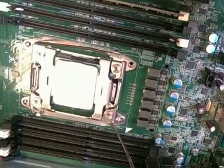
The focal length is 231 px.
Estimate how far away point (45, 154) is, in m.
0.24
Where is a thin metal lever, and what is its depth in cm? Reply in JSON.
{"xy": [125, 150], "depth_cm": 23.1}
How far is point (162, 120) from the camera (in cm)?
22.7
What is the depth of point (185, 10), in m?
0.20
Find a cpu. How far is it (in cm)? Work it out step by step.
Pixel: (73, 84)
Edge pixels: (70, 107), (77, 62)
Size in pixels = sqrt((77 - 70)**2 + (107 - 62)**2) = 46 px
Real size ~ 4.4 cm
Depth = focal length * real size / size in pixels = 231 * 4.4 / 46 = 22.1 cm
